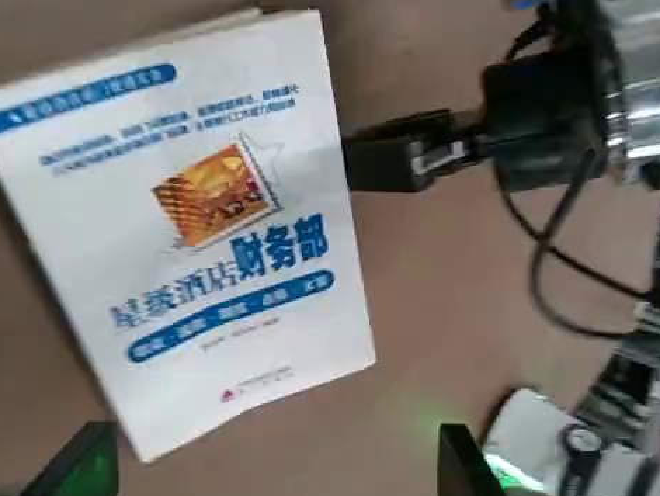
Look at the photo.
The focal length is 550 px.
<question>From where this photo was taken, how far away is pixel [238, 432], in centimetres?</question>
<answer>41.4 centimetres</answer>
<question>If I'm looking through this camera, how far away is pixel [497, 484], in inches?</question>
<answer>4.4 inches</answer>
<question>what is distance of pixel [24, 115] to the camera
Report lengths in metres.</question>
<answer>0.231 metres</answer>
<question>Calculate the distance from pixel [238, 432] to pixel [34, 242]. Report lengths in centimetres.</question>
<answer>22.7 centimetres</answer>
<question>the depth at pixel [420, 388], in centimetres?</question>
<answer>60.6 centimetres</answer>
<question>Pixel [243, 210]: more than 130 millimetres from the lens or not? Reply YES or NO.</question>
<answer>YES</answer>
